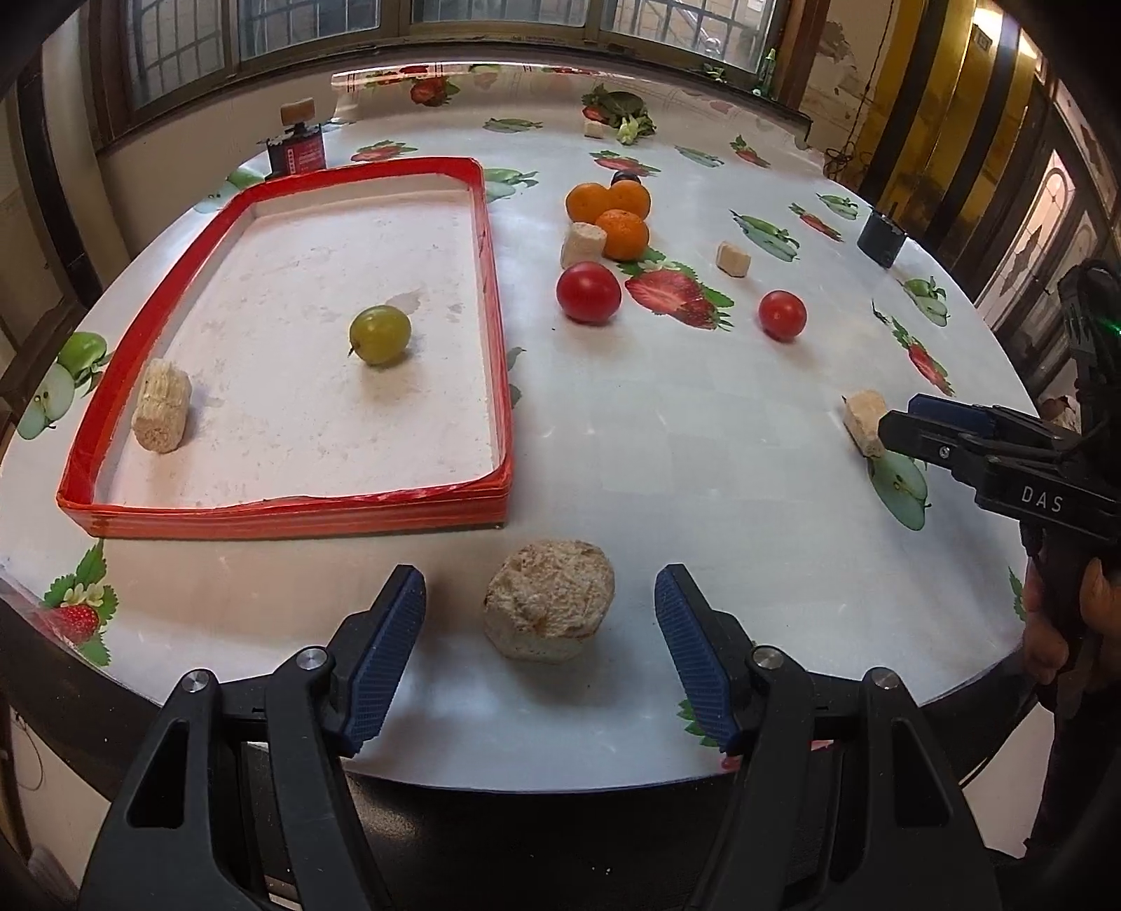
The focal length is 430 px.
If you set aside whichever of the green grape at (380, 335) and the round beige chunk is farther from the camera, is the round beige chunk what remains? Format: JSON -> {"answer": "yes"}
A robot reported the round beige chunk as the less distant object compared with the green grape at (380, 335). Was that report accurate? Format: JSON -> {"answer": "yes"}
